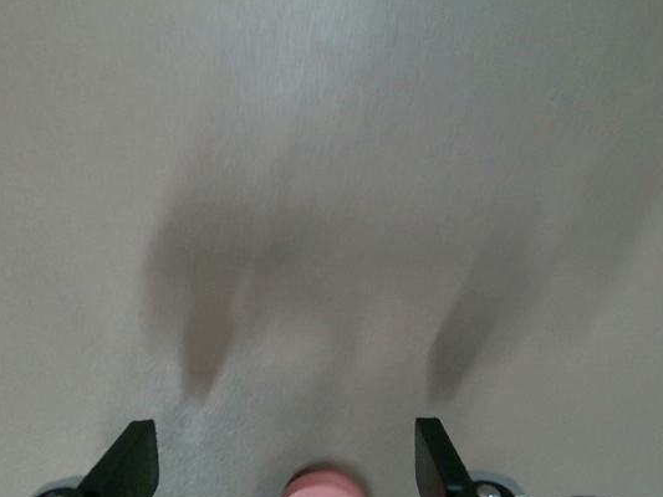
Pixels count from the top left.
The distance from the camera to the spot at pixel (402, 160) is 15.6 cm.
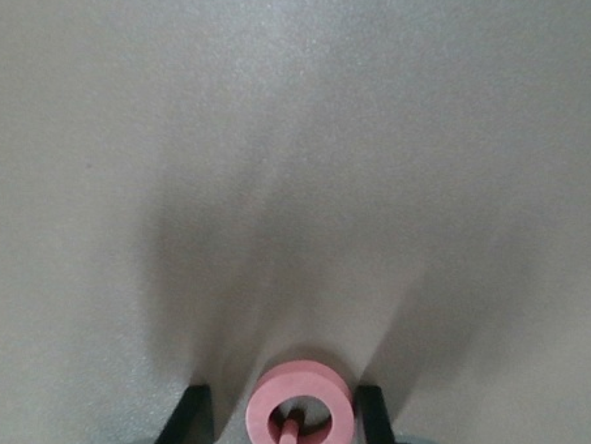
The distance from the camera to the spot at pixel (110, 294) is 15.2 cm.
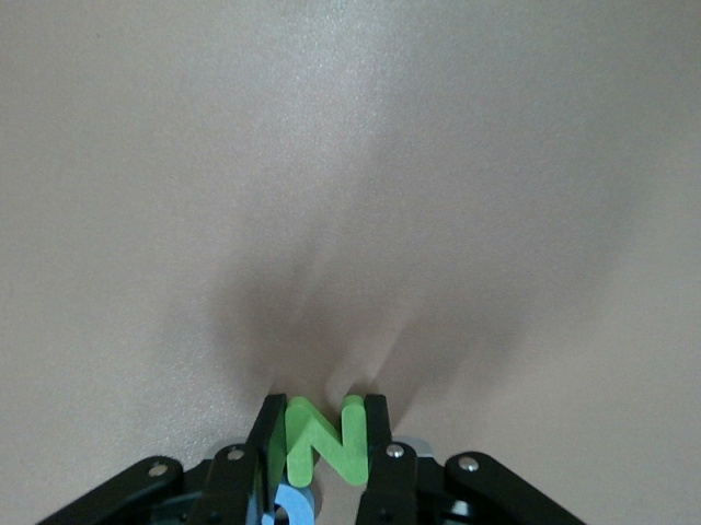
The distance from the camera to the spot at pixel (299, 28) is 14.2 cm.
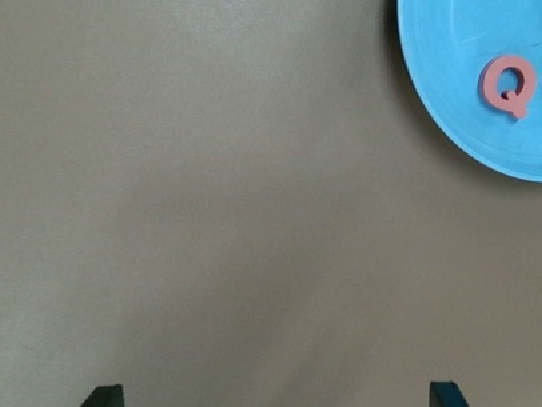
The distance from the camera to the spot at pixel (103, 11) is 28.1 cm.
